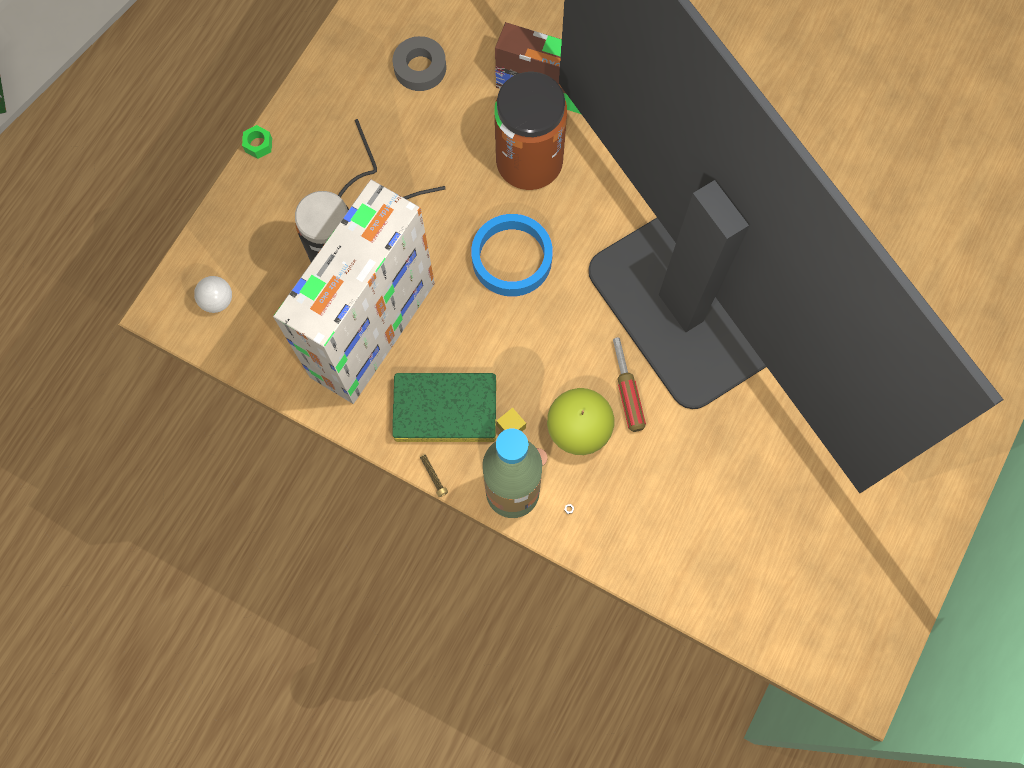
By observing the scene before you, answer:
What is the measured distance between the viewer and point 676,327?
1.325 m

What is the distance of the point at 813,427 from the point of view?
1205 mm

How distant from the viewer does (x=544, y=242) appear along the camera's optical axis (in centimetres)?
134.0

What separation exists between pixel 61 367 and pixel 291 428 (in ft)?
1.453

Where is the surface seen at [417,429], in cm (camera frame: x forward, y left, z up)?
(127.7, 10.5, -5.1)

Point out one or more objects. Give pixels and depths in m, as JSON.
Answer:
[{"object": "sponge", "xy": [444, 407], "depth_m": 1.284}, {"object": "bolt", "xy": [434, 477], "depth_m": 1.277}]

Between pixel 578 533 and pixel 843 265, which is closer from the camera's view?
pixel 843 265

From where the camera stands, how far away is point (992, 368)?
4.331 ft

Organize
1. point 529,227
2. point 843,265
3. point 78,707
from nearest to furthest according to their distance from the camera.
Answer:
point 843,265, point 529,227, point 78,707

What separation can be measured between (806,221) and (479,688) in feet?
3.983

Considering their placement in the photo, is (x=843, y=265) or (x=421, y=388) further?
(x=421, y=388)

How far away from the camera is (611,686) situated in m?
1.943

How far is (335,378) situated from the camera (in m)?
1.226

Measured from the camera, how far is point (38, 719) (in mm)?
1931

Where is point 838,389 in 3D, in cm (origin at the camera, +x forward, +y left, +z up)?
(109.4, -31.1, -0.5)

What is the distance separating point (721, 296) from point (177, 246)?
0.640 meters

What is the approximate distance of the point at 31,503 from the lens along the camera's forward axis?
6.672 ft

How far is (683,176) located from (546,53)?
289 mm
